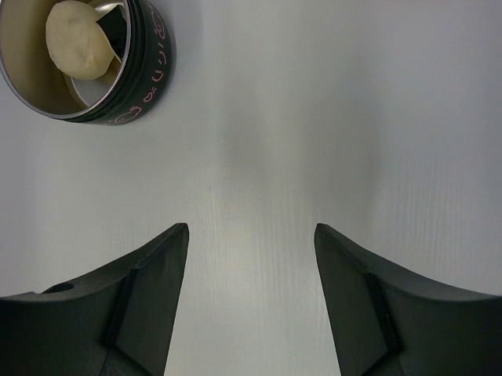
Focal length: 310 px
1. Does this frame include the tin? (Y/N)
Y
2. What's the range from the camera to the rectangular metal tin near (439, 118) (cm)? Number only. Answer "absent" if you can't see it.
absent
